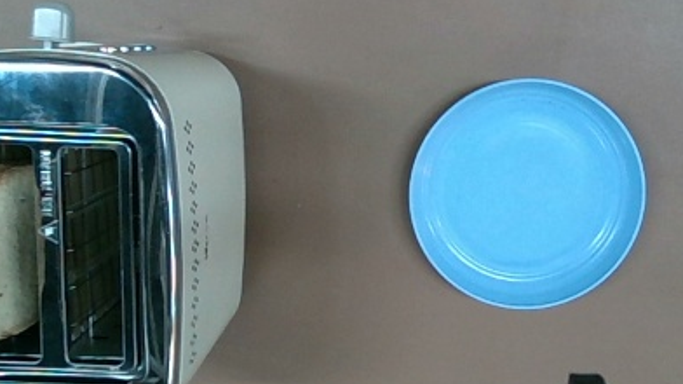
- Could you estimate how far the toaster near x=128, y=130 is from the camera (cm)?
- approximately 39.8 cm
- Quick check: width of the blue plate near x=527, y=182 (cm)?
- approximately 19.9 cm
- Depth reading at the blue plate near x=527, y=182 (cm)?
- approximately 58.4 cm
